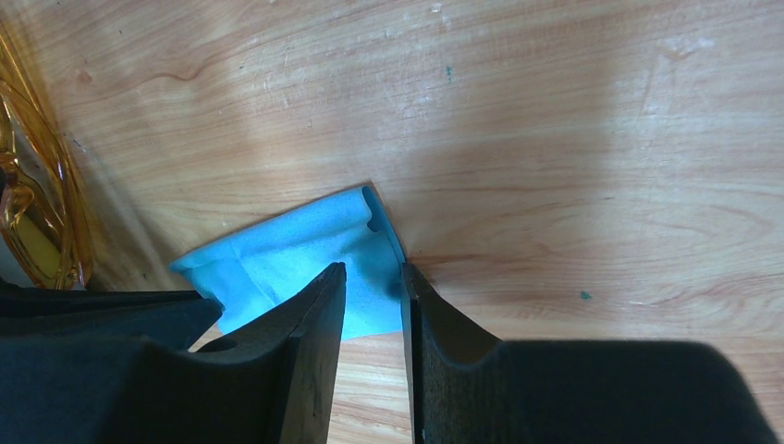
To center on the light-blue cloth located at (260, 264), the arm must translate left.
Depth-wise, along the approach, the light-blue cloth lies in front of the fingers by 1.8 centimetres.
